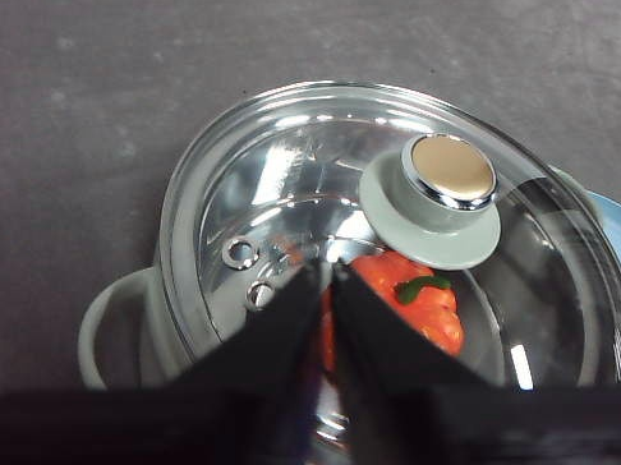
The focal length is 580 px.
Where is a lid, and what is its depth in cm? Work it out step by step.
Location: (263, 193)
Edge pixels: (164, 208), (613, 252)
Apparent span = √((613 − 164)² + (252 − 208)²) = 451 px
Real span ≈ 23.9 cm
Distance from the camera = focal length × real span ÷ apparent span = 580 × 23.9 ÷ 451 = 30.7 cm
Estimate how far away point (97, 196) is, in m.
0.432
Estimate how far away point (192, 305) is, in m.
0.246
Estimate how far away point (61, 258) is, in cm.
39.2
